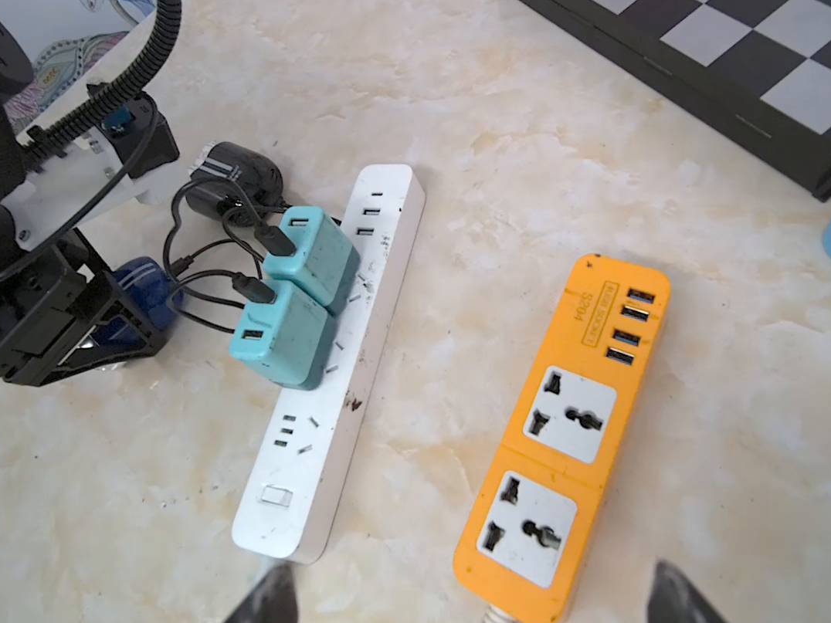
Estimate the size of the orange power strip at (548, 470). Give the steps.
Actual span ≈ 15.8 cm
Opposite edges: (501, 609), (621, 262)
Span in pixels = √((621 - 501)² + (609 - 262)²) = 367 px
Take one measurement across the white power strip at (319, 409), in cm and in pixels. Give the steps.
Actual span ≈ 22.3 cm
Opposite edges: (272, 557), (399, 164)
Span in pixels = √((399 - 272)² + (557 - 164)²) = 413 px
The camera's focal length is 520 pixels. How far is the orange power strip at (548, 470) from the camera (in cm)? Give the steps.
Distance = focal length · actual span / span in pixels = 520 · 15.8 / 367 = 22.4 cm
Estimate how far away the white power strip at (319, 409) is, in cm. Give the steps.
Distance = focal length · actual span / span in pixels = 520 · 22.3 / 413 = 28.1 cm
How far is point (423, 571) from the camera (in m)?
0.25
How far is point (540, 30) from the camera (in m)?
0.40
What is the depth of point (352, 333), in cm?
29.0
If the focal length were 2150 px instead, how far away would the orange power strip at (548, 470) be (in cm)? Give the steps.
Distance = focal length · actual span / span in pixels = 2150 · 15.8 / 367 = 92.6 cm
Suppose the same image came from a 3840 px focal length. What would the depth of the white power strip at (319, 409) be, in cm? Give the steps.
Distance = focal length · actual span / span in pixels = 3840 · 22.3 / 413 = 207.3 cm
